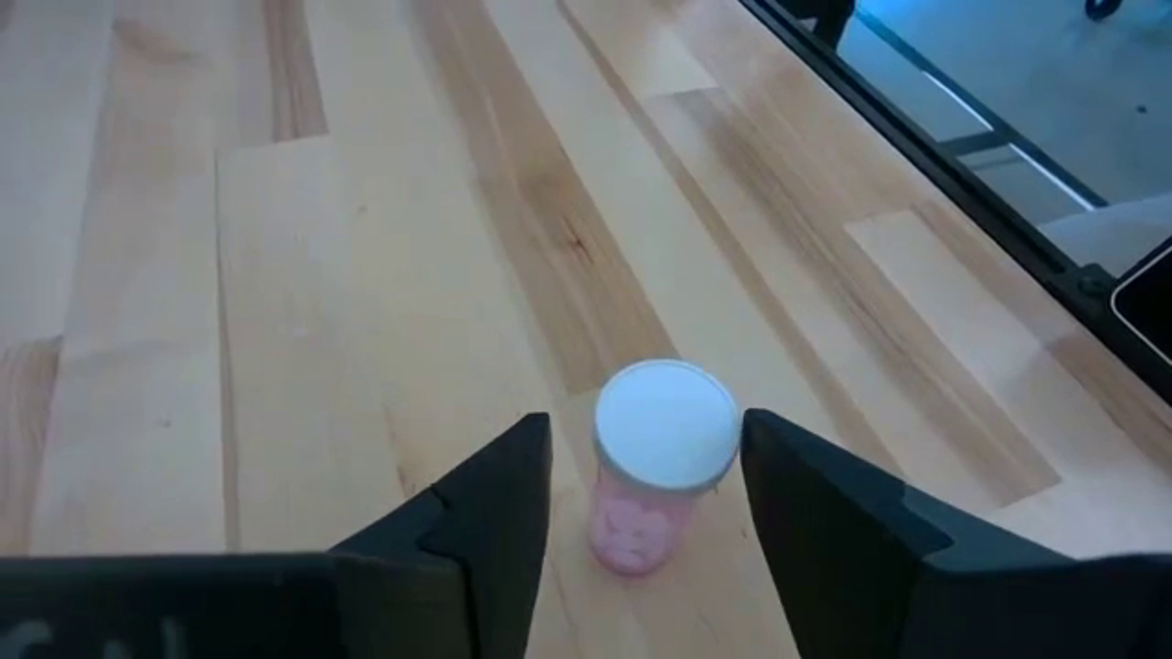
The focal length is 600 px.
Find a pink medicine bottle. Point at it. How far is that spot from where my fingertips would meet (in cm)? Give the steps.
Where the fingertips would meet: at (646, 439), depth ≈ 11.0 cm
Pink medicine bottle: at (665, 412), depth ≈ 10.7 cm
Forward = object depth − fingertip depth = 10.7 − 11.0 = -0.3 cm
Right of the fingertips ≈ 0.3 cm
Down from the fingertips ≈ -0.5 cm
Straight-line distance = √(forward² + right² + down²) = √((-0.3)² + 0.3² + (-0.5)²) = 0.7 cm
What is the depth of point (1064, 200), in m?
1.590
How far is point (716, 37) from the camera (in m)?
0.313
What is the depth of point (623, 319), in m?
0.197
